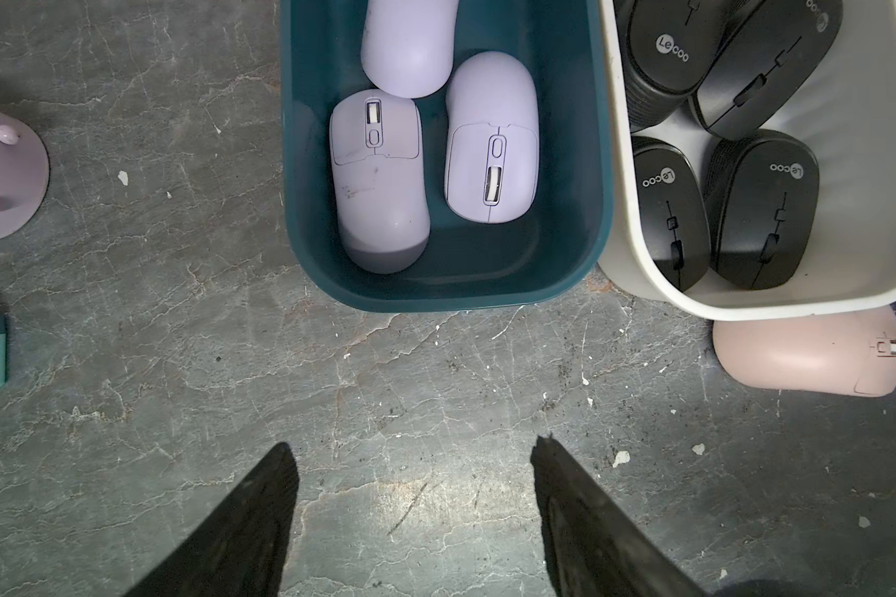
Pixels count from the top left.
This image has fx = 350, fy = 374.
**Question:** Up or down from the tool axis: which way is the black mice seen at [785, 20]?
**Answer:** In the gripper's frame, pointing straight at the black mice seen at [785, 20] requires the gripper to move up.

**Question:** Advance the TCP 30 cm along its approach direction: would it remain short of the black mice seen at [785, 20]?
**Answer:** no

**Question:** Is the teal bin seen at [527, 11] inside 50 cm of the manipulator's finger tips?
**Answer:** yes

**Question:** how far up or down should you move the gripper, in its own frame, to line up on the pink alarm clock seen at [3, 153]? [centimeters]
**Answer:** The up/down offset of the pink alarm clock seen at [3, 153] from the tool axis, in the gripper's own frame, is 5.0 cm up.

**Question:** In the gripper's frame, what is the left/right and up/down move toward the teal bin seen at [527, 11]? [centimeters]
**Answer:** To line the gripper up with the teal bin seen at [527, 11] in its own frame, it should move 7.7 cm right and 12.7 cm up.

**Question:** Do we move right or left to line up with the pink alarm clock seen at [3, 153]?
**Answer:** Pretty sure it's left.

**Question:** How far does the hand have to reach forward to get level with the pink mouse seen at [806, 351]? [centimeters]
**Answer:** Looks like 9.8 cm.

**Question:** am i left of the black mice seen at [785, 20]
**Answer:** yes

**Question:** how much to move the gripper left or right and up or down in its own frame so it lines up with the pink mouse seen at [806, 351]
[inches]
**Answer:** Aligning the claw with the pink mouse seen at [806, 351] in the gripper's own frame takes 8.9 in right and 1.7 in down.

